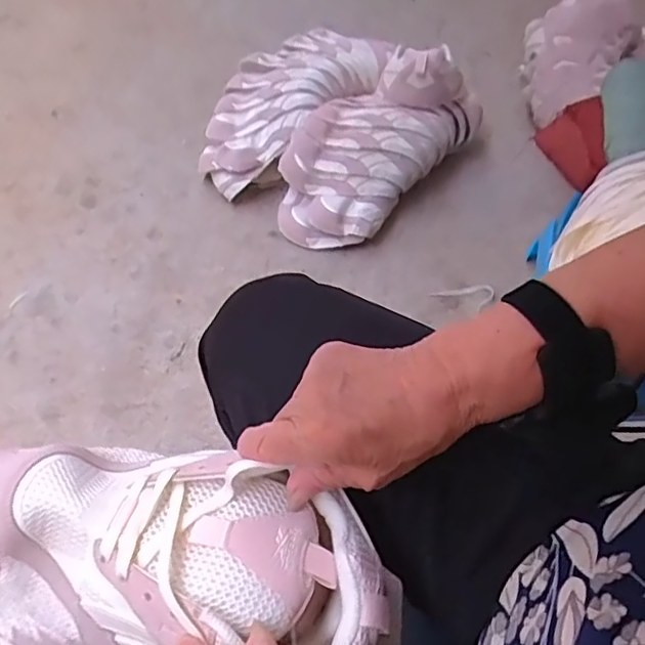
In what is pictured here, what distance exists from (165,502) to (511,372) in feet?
0.64

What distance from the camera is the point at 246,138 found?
1015mm

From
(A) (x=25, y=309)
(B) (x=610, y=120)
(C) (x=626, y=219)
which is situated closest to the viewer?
(C) (x=626, y=219)

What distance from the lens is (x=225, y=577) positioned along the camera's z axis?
293 mm

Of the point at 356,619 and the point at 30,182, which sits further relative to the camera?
the point at 30,182

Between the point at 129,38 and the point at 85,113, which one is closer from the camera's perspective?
the point at 85,113

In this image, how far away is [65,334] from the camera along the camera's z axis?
93.0 centimetres

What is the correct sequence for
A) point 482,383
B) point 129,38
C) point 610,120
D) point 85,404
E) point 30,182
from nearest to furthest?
point 482,383 < point 610,120 < point 85,404 < point 30,182 < point 129,38

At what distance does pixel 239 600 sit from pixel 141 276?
75.9cm

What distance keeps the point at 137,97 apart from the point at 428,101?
588 millimetres

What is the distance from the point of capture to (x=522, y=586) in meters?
0.32

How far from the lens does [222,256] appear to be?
97.2 centimetres

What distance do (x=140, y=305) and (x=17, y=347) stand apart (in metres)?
0.19

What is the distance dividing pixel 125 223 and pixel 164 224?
70 millimetres

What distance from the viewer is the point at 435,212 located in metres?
1.03

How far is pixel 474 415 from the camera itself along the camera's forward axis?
0.30 metres

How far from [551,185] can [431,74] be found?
0.28 metres

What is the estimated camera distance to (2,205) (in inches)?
42.32

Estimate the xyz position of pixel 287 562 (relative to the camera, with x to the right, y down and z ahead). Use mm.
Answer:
(-18, 121, 300)

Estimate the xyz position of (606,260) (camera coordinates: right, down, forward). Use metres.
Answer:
(0.139, -0.030, 0.291)

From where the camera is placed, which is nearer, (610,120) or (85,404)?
(610,120)

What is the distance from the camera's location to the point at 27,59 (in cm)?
127.9

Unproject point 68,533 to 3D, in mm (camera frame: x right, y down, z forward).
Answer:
(-133, 111, 312)
